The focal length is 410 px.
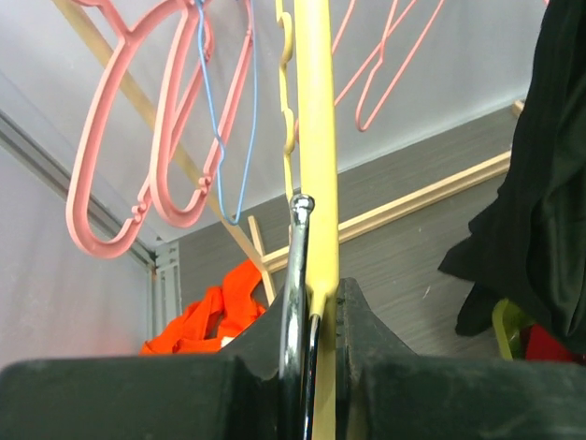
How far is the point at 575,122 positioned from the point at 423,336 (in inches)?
18.00

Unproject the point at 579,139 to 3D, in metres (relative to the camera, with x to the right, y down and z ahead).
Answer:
(0.156, -0.043, 0.205)

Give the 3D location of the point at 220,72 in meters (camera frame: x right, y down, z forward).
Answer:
(-0.118, -0.243, 0.677)

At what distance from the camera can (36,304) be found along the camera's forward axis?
1.949ft

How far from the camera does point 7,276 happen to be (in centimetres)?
56.6

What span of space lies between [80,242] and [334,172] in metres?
0.289

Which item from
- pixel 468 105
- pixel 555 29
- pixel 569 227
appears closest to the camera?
pixel 555 29

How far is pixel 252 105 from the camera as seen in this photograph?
0.733 meters

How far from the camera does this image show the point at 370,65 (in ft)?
2.377

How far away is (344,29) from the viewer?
669 mm

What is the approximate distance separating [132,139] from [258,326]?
0.711m

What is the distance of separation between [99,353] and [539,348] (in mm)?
647

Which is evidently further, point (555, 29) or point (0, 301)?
point (0, 301)

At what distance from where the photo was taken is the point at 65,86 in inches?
25.48

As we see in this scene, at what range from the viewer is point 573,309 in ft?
0.776

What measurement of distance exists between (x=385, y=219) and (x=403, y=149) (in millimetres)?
196

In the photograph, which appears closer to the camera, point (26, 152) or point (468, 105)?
point (26, 152)

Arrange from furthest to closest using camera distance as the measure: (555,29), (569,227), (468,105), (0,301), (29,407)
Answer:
(468,105) → (0,301) → (569,227) → (555,29) → (29,407)

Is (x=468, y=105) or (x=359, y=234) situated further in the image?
(x=468, y=105)

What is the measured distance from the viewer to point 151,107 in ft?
1.603

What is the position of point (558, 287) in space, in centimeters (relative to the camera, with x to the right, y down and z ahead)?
(16.3, 4.2, 23.4)

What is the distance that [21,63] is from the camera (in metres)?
0.613

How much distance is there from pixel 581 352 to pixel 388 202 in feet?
1.776
